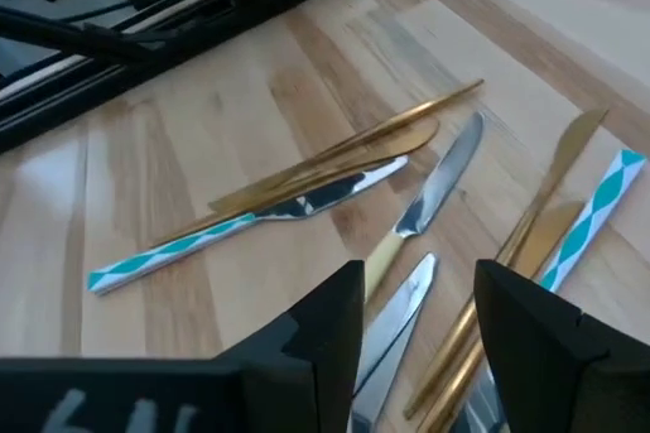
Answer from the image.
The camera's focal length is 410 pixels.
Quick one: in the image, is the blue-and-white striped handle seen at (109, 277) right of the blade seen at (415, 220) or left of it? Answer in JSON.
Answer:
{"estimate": "left"}
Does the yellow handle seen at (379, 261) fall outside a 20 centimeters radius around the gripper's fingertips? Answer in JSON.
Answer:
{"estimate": false}
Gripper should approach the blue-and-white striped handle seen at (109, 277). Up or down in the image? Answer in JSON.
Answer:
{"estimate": "down"}
